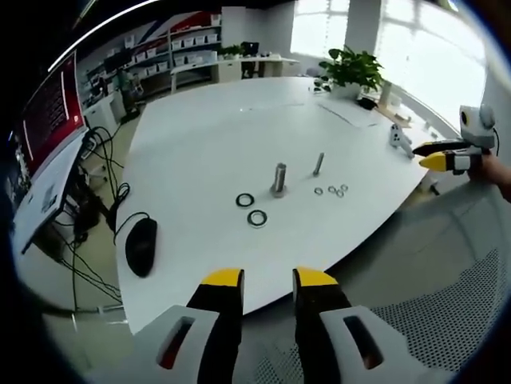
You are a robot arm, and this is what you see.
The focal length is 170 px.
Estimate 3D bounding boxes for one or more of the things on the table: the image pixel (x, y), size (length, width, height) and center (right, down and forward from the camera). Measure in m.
- black computer mouse: [140, 242], [0.105, 0.055, 0.032], [-0.201, 0.094, 0.239] m

